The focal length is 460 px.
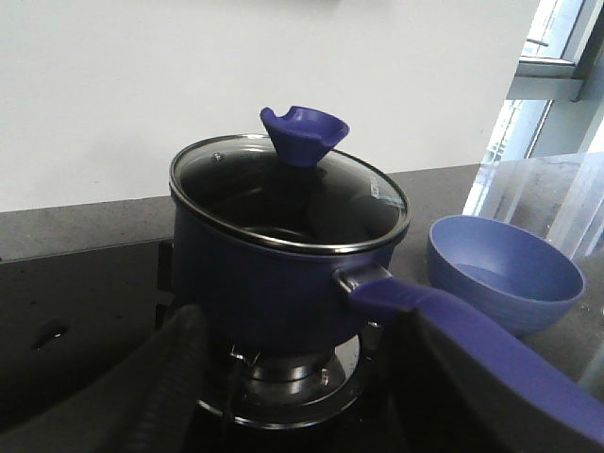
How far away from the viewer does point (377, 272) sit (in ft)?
0.912

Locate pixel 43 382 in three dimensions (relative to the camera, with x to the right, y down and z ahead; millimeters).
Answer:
(-180, 122, 327)

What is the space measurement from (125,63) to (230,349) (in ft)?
1.086

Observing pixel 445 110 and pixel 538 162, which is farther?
pixel 538 162

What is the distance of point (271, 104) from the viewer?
59.8 centimetres

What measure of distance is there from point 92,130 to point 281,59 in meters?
0.234

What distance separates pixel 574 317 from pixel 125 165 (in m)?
0.527

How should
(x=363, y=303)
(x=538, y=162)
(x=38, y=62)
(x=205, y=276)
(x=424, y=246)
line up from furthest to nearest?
(x=538, y=162) → (x=424, y=246) → (x=38, y=62) → (x=205, y=276) → (x=363, y=303)

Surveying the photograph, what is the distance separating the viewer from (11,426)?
294 mm

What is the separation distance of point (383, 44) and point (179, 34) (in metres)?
0.284

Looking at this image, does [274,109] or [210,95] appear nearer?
[210,95]

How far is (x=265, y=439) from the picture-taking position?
318 millimetres

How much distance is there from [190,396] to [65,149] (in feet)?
1.565

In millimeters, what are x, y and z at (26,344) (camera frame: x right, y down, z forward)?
(-206, 103, 351)

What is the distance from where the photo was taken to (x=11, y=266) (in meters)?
0.420

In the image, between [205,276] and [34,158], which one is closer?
[205,276]

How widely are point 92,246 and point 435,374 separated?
1.453ft

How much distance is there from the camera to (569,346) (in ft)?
1.513

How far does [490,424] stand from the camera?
0.071 m

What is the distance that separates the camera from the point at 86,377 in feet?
1.105

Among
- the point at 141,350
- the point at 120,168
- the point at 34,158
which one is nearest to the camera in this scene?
the point at 141,350

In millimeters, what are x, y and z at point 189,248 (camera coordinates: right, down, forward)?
(-71, 26, 292)

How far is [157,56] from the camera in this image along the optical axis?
499mm
